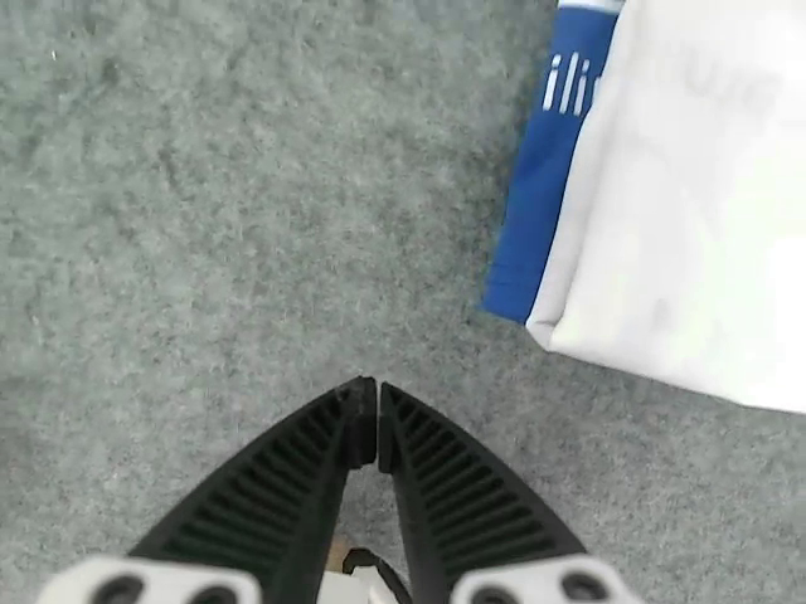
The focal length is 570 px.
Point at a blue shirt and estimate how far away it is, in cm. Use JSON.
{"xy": [548, 175], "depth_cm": 20.0}
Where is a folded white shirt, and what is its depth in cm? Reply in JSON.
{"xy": [694, 201], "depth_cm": 18.8}
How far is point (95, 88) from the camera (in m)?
0.216
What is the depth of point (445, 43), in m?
0.218
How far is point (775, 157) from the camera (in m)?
0.192
